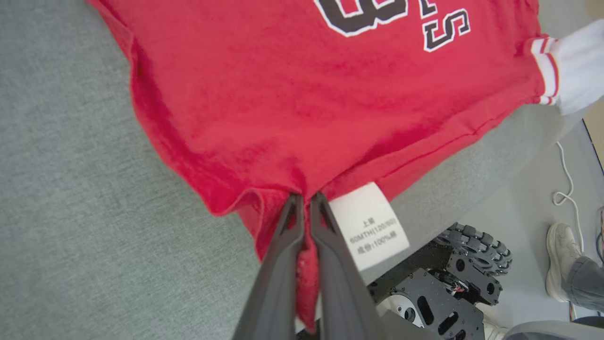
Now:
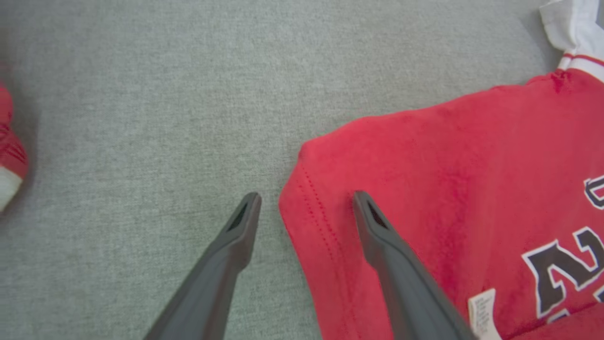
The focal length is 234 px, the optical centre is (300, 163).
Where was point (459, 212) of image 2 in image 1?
[285, 24]
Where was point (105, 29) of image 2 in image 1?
out of view
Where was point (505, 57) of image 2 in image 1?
out of view
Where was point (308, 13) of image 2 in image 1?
out of view
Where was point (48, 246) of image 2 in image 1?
out of view
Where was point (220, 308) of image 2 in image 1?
on the gripper
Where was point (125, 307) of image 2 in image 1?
out of view
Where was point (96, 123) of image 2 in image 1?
out of view
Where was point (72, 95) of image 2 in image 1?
out of view
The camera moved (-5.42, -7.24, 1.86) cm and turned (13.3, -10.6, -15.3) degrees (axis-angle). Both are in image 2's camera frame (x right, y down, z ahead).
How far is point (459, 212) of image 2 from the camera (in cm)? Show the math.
In image 1: (285, 24)
Lens distortion: small
Without the rotation = (285, 24) rotated by (-13.3, 10.6, 15.3) degrees = (355, 94)
Shift in y = 94 - 212 = -118 px
Pixels from centre = 94 - 163 = -69 px
Depth = (focal length × move down - pixels from centre × move ahead) / shift = (234 × (-7.24) - (-69) × 1.86) / (-118) = (-1694.16 - (-128.34)) / (-118) = -1565.82 / (-118) = 13.3 cm
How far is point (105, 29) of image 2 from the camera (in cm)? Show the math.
In image 1: out of view, so can't triangulate
Depth by eye ≈ 14.1 cm
